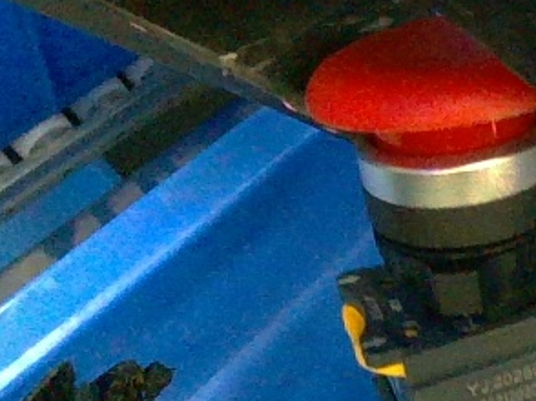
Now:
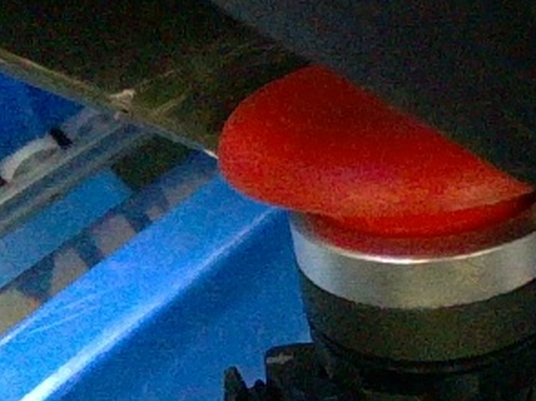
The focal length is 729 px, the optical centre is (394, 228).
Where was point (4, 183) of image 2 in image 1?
[21, 159]
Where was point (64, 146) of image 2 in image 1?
[75, 125]
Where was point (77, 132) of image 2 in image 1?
[87, 112]
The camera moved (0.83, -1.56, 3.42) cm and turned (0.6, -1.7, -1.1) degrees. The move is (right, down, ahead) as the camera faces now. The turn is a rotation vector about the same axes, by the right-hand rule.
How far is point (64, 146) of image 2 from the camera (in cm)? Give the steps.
Same point in image 1: (75, 125)
Lens distortion: small
Without the rotation = (75, 125) rotated by (-0.6, 1.7, 1.1) degrees = (103, 128)
Disparity in x = 103 - 64 = 39 px
Pixels from centre = 103 - 394 = -291 px
Depth = (focal length × move right - pixels from centre × move ahead) / disparity = (729 × 0.83 - (-291) × 3.42) / 39 = (605.07 - (-995.22)) / 39 = 1600.29 / 39 = 41.0 cm
